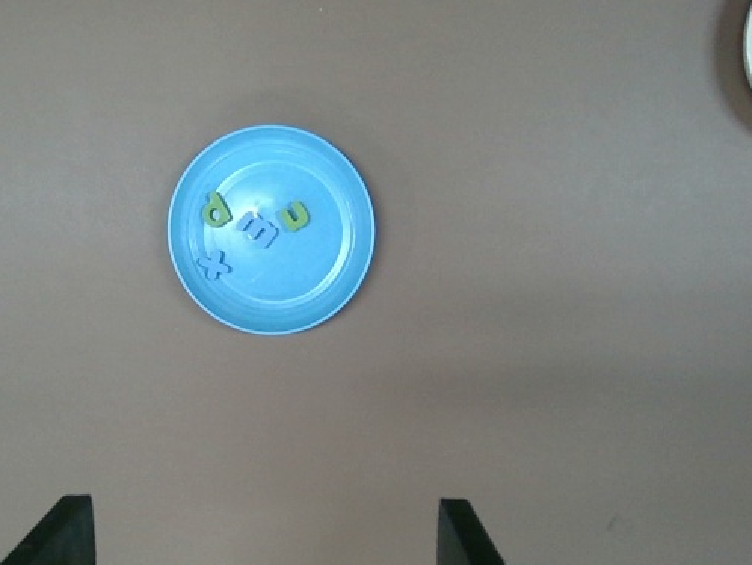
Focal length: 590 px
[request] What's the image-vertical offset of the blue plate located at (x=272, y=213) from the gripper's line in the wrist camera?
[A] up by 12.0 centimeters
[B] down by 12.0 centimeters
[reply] A
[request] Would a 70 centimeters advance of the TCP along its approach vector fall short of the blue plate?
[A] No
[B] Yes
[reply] A
